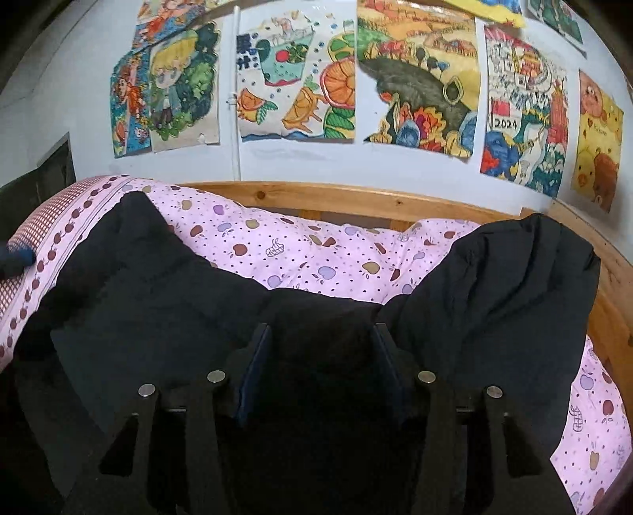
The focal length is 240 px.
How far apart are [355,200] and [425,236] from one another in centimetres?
18.0

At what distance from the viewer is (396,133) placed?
0.420 m

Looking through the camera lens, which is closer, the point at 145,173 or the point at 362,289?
the point at 362,289

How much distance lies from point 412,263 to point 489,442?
9.41 inches

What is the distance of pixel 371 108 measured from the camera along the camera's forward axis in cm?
40.5

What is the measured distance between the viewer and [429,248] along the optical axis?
285 mm

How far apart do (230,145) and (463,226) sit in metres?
0.515

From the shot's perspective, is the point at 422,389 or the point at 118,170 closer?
the point at 422,389

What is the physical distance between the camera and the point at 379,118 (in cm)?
41.2

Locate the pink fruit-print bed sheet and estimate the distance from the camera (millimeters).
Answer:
[301, 250], 283 millimeters

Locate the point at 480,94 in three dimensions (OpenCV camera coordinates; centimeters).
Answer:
(32.1, -34.7, 31.7)

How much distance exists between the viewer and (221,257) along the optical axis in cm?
26.9

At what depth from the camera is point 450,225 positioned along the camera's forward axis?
32.8cm

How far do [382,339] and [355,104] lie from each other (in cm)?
46.9

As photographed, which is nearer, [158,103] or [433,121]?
[433,121]

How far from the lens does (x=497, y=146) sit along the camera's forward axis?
36.3cm

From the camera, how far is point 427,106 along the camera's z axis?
14.59 inches

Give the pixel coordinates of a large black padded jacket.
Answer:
(158, 301)

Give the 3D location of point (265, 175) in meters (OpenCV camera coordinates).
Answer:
(-0.121, -0.212, 0.529)
